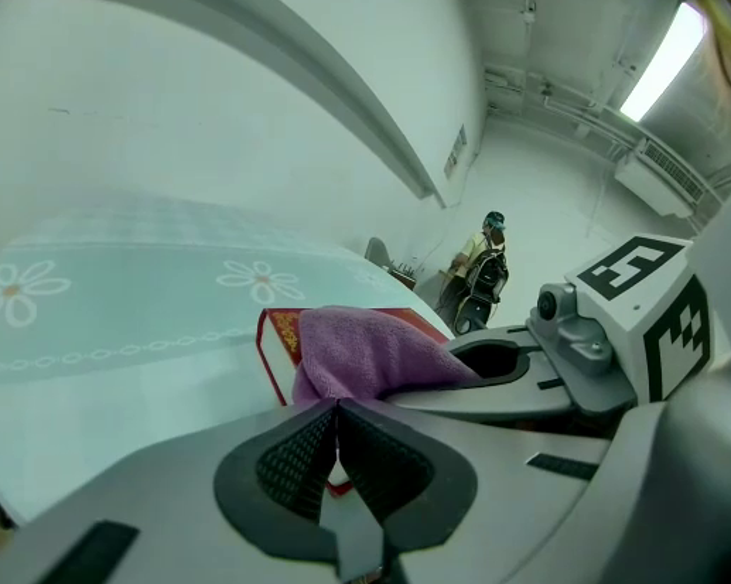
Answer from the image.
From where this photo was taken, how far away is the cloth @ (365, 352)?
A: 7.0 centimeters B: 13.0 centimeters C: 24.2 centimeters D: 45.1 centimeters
B

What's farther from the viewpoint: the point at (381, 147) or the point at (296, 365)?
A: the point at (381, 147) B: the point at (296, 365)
A

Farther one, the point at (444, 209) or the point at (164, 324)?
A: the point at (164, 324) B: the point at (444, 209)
B

